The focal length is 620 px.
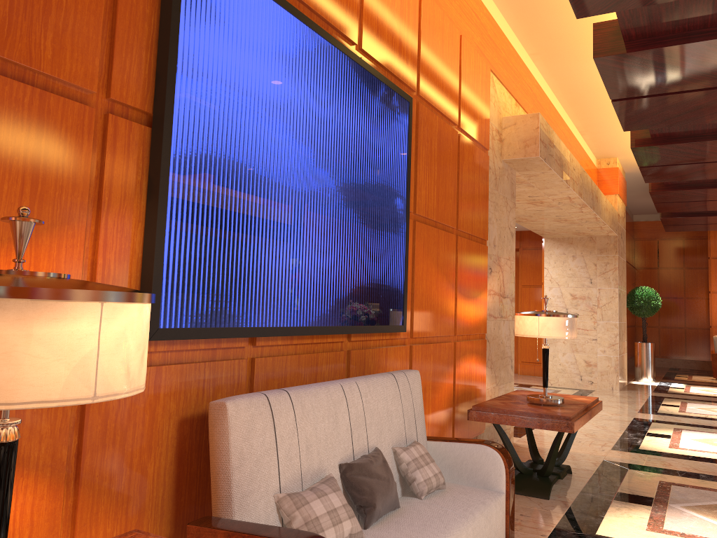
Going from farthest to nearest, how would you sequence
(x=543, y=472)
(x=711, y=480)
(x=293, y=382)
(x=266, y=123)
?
(x=711, y=480)
(x=543, y=472)
(x=293, y=382)
(x=266, y=123)

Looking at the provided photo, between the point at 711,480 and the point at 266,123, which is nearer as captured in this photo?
the point at 266,123

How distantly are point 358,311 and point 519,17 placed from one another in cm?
420

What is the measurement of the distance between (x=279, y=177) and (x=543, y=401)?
2871mm

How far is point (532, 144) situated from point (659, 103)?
1.25 meters

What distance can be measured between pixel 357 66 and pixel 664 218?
10961 mm

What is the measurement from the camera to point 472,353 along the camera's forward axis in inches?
195

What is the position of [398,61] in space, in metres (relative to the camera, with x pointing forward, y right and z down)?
(3.85, 0.25, -1.13)

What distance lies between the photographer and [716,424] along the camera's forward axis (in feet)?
25.1

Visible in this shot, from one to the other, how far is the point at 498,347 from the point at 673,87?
2.76 metres

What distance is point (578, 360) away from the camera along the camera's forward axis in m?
11.2

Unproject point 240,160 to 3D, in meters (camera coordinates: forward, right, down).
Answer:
(2.42, -0.46, -0.33)

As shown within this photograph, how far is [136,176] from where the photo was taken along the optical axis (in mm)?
2042

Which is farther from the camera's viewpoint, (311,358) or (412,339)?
(412,339)

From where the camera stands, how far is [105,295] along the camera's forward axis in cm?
96

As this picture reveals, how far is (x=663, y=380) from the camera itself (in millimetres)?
13007

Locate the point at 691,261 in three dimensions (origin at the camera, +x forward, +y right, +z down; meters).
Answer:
(16.64, 8.93, 0.47)

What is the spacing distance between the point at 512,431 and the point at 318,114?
4.39 meters

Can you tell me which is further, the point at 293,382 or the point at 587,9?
the point at 587,9

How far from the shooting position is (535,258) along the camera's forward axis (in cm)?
1312

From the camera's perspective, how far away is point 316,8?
9.94ft

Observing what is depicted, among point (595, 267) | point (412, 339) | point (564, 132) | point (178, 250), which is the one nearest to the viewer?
point (178, 250)

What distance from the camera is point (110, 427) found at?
1933 millimetres
